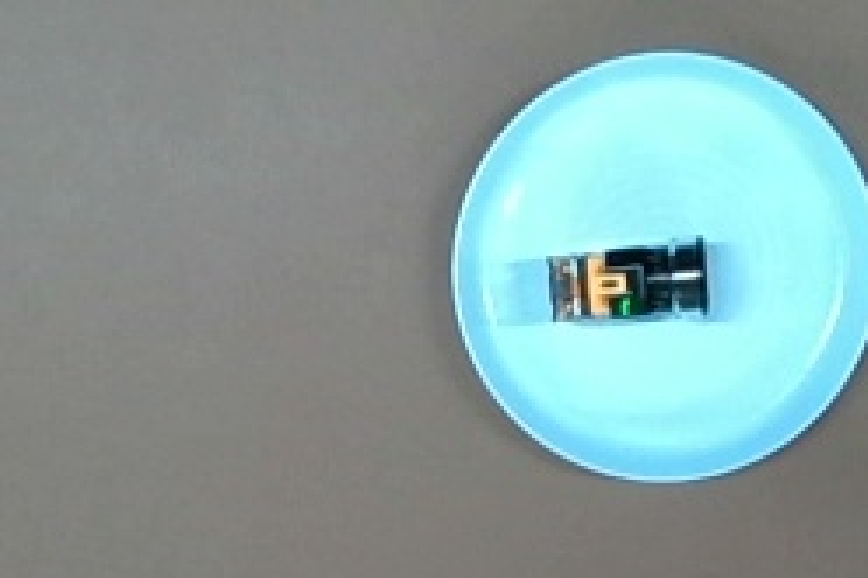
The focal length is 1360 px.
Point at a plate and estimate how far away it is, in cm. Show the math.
Pixel: (736, 401)
Opposite edges: (668, 54), (668, 481)
Span in the image = 481 - 54 = 427 px
Real span ≈ 18.7 cm
Distance = focal length × real span / span in the image = 1360 × 18.7 / 427 = 59.6 cm
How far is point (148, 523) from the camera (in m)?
0.639
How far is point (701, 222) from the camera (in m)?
0.600
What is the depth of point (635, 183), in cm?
59.9
